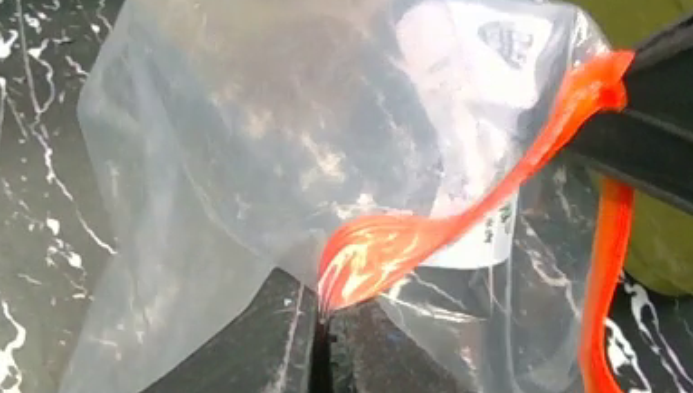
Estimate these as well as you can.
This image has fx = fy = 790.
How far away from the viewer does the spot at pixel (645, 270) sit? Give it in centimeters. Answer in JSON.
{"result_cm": 53.6}

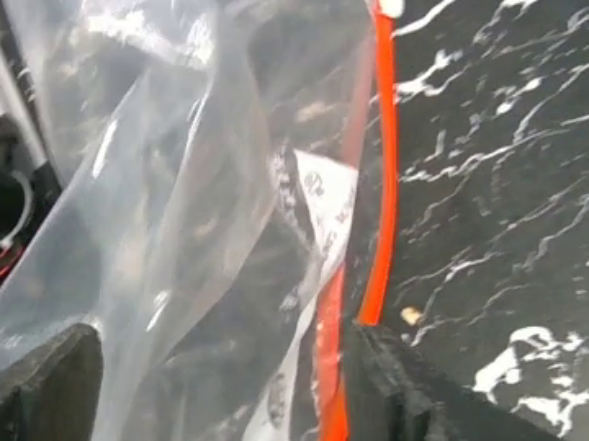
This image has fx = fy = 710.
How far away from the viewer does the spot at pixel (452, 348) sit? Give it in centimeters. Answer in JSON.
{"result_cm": 40.7}

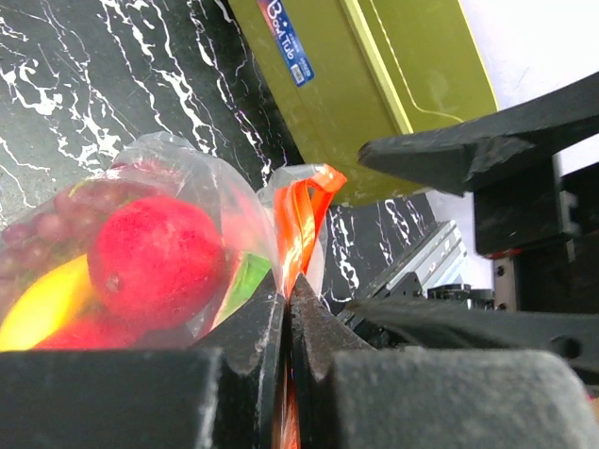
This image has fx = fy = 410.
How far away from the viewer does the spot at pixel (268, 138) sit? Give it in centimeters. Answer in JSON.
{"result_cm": 48.1}

